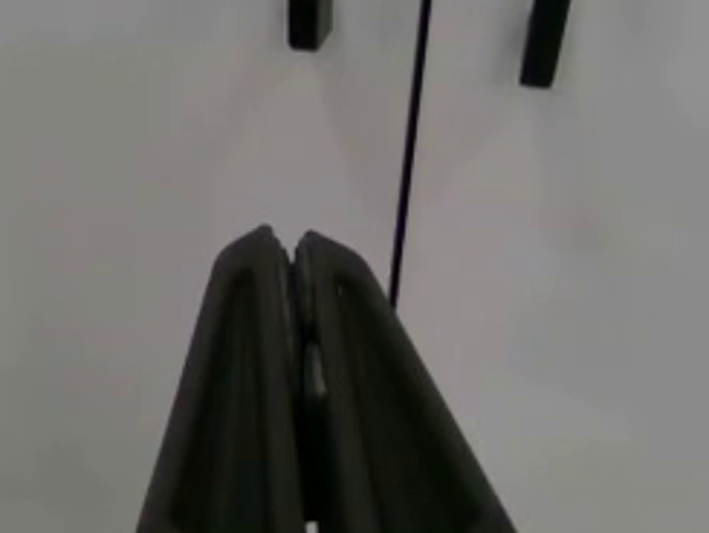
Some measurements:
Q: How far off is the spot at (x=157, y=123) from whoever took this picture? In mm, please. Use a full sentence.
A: The camera sees the spot at (x=157, y=123) at a depth of 382 mm.
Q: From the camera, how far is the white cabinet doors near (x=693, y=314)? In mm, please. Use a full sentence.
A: The white cabinet doors near (x=693, y=314) are at a depth of 380 mm.
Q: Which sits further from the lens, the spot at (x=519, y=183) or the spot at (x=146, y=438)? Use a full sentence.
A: Comparing how far the spot at (x=146, y=438) and the spot at (x=519, y=183) are from the camera, the farther is the spot at (x=146, y=438).
